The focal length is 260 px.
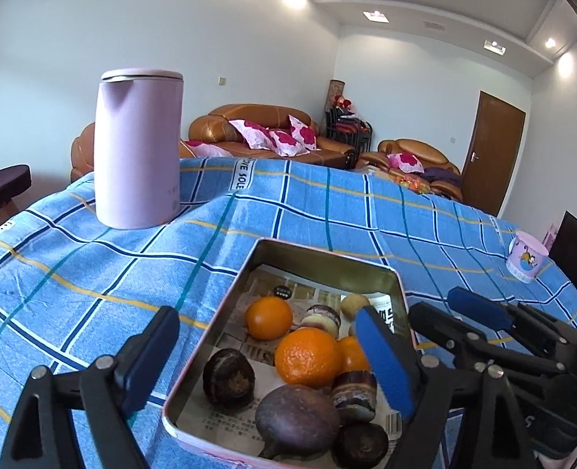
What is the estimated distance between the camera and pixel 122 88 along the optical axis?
0.214m

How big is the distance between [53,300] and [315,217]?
374mm

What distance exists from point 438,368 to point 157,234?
12.77 inches

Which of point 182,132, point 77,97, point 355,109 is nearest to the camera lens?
point 77,97

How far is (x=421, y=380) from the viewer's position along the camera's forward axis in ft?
0.226

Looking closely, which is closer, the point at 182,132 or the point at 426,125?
the point at 182,132

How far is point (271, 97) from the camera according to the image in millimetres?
3002

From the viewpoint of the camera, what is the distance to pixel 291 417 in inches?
4.17

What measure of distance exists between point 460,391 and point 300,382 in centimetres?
11.1

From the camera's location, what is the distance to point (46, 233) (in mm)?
216

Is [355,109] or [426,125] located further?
[355,109]

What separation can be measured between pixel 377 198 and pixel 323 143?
3.132m

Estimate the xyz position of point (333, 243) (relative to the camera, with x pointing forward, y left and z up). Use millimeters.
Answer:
(359, -64, -13)

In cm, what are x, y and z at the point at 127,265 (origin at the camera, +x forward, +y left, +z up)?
(23.8, 17.5, -3.3)

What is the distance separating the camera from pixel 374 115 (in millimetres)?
3831

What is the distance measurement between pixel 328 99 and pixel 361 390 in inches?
183.93

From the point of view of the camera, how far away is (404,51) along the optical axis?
315.3cm

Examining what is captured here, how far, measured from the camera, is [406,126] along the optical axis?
3612 mm

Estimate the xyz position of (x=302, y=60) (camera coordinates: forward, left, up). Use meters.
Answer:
(3.136, -0.255, 2.544)

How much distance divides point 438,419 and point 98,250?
1.074 ft

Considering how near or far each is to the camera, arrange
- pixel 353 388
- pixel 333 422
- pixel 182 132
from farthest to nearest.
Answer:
pixel 182 132
pixel 353 388
pixel 333 422

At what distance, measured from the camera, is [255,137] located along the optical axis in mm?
2183

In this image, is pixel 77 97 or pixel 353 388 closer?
pixel 353 388
